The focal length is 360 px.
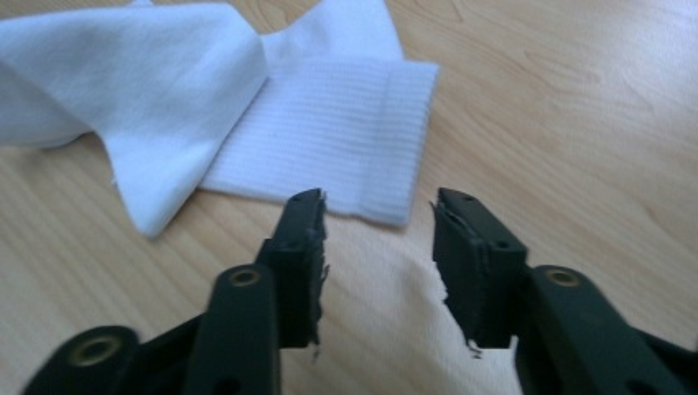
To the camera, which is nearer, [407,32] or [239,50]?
[239,50]

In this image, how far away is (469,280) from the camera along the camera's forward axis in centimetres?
7.9

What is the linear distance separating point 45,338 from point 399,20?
0.22 m

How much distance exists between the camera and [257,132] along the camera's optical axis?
165mm

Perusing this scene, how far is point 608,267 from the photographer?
0.14 meters

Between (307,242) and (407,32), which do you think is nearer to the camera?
(307,242)

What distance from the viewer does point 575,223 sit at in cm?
14.4

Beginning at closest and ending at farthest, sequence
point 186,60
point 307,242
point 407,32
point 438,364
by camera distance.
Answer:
point 307,242, point 438,364, point 186,60, point 407,32

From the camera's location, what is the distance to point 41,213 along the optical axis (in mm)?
166

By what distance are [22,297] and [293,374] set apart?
121 millimetres

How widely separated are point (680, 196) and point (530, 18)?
0.368 ft

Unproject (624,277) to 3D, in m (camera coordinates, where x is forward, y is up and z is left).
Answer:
(0.134, -0.030, -0.105)

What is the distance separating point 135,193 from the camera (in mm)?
151

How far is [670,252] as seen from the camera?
136 mm

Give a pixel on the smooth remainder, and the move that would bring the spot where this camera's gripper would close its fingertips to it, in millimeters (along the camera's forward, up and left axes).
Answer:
(140, 81), offset (39, 58, 97)

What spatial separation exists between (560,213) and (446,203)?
0.262 ft

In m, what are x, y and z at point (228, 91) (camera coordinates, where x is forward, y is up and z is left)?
(0.159, 0.048, 0.053)

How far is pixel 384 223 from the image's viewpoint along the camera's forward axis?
0.486 feet
